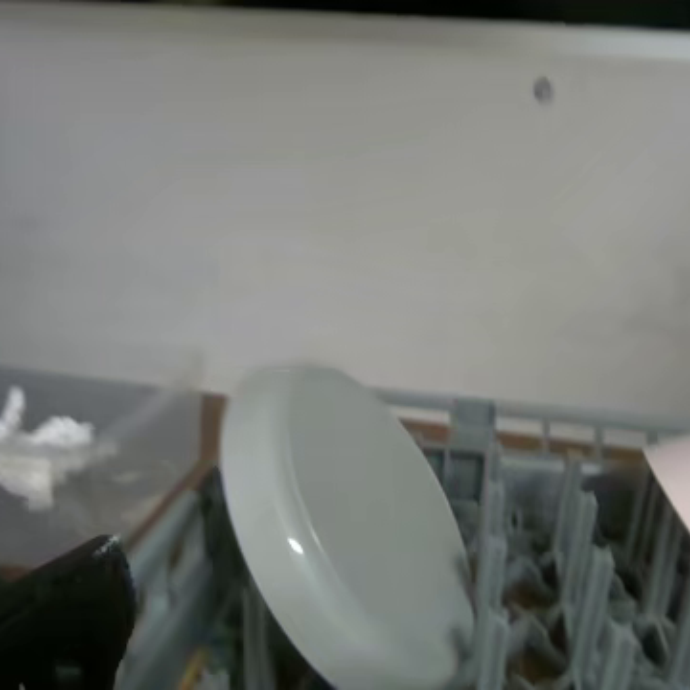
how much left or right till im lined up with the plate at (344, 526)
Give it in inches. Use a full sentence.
The lateral shift required before the jaws line up with the plate at (344, 526) is 1.3 inches left.
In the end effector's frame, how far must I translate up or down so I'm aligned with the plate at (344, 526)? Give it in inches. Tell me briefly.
Move 4.3 inches down.
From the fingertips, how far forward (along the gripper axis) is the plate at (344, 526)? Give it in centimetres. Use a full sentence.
The plate at (344, 526) lies ahead of the gripper tips, along the gripper axis, by 13.7 centimetres.
